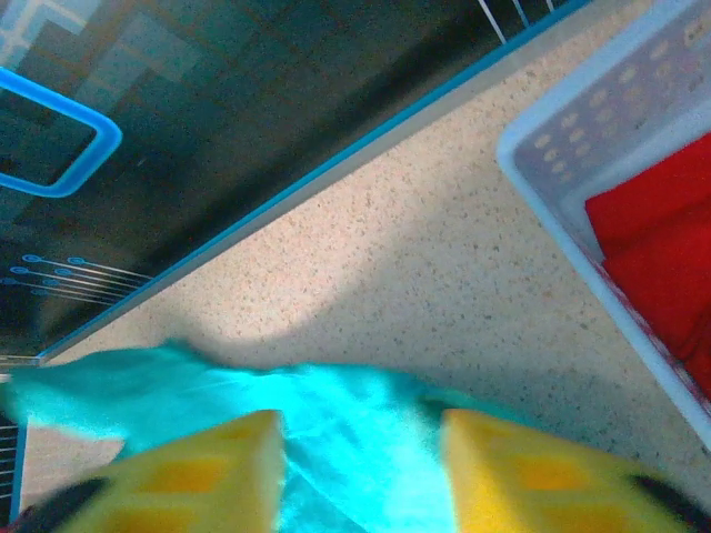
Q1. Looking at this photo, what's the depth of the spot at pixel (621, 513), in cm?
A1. It's 5.6 cm away.

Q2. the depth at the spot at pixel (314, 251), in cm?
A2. About 39.4 cm.

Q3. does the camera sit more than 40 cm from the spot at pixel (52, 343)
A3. yes

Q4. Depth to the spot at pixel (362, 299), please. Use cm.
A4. The depth is 35.1 cm.

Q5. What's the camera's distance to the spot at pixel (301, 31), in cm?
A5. Roughly 29.2 cm.

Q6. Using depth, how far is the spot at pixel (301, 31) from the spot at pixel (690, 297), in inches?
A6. Approximately 10.9 in.

